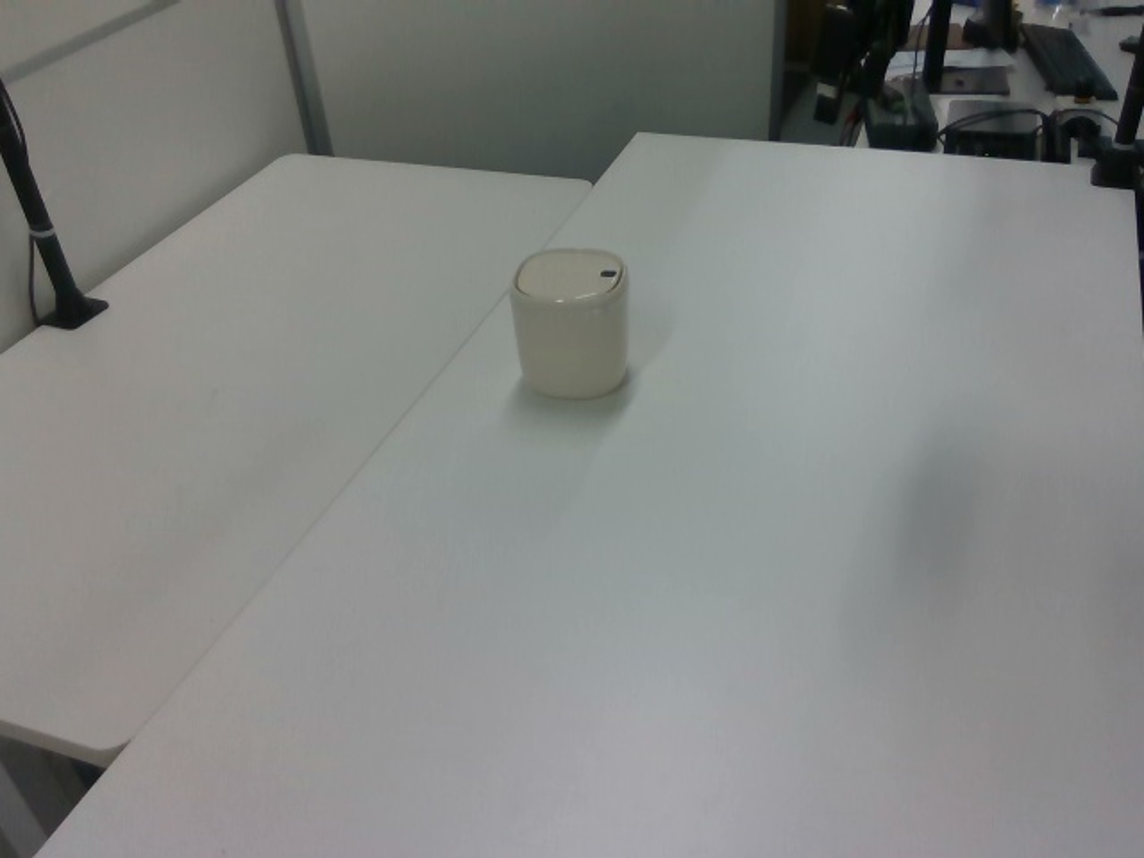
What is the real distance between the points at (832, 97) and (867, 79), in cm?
10.1
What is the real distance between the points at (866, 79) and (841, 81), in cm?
10.4
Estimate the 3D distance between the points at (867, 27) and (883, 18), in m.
0.016
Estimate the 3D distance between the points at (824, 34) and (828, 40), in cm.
0.6
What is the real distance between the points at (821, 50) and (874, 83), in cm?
12.6
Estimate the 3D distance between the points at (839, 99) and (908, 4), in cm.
12.5
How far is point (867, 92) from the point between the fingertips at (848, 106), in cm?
4.3
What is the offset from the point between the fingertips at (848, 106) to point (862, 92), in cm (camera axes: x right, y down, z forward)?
2.1, -2.3, 3.0
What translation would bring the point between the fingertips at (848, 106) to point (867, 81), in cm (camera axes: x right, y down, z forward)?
2.4, -3.0, 2.2
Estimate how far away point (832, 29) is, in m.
0.924
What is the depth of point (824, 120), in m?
0.986
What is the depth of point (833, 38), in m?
0.924
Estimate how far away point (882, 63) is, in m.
1.025
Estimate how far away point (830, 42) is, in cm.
92.7
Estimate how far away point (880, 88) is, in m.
1.037
